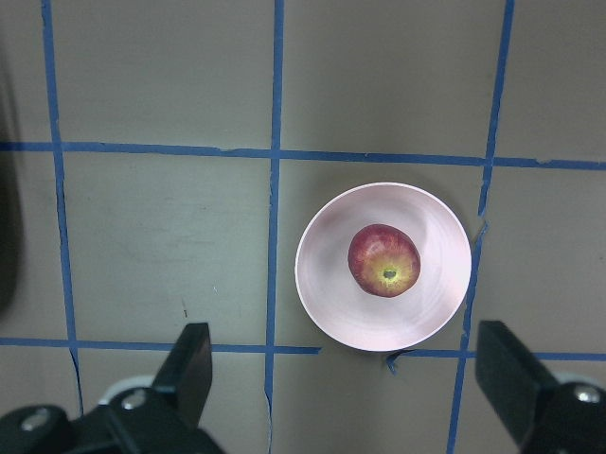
- Would it be a mistake to say the bowl @ (366, 322) is bigger than the apple?
- no
- If claim one is that the bowl @ (366, 322) is narrower than the apple and claim two is that the bowl @ (366, 322) is wider than the apple, which is mistaken, claim two or claim one?
- claim one
